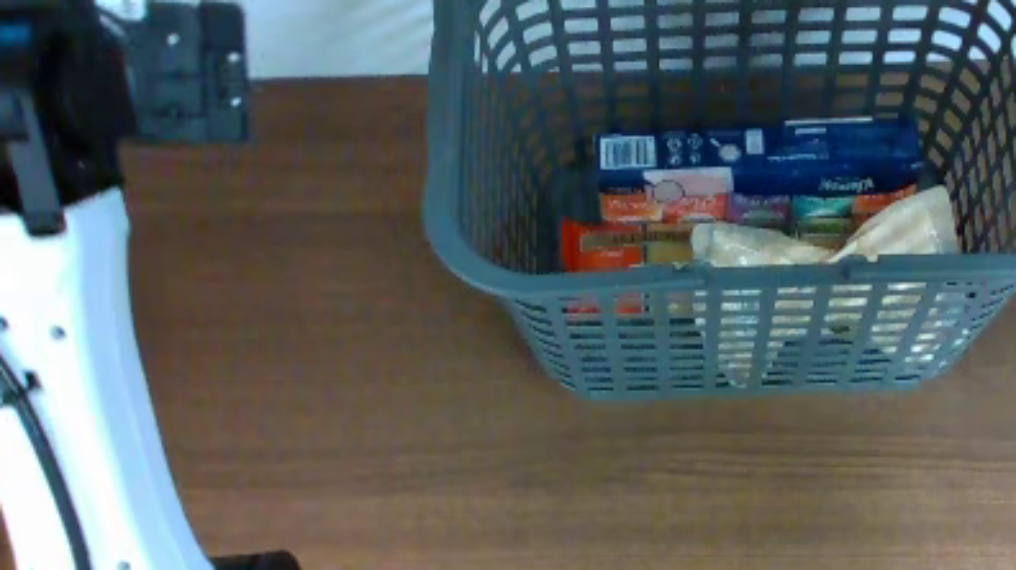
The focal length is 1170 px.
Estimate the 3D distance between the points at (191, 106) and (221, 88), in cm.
2.6
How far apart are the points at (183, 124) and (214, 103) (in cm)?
2.6
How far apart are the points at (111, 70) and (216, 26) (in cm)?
17.0
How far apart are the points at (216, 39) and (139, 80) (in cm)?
13.0
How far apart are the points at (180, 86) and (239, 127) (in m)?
0.038
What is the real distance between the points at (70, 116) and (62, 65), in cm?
1.6
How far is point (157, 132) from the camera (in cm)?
55.5
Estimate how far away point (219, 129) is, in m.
0.583
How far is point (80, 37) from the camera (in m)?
0.398
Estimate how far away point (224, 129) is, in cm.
58.3
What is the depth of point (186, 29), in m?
0.546
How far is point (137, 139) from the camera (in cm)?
55.4
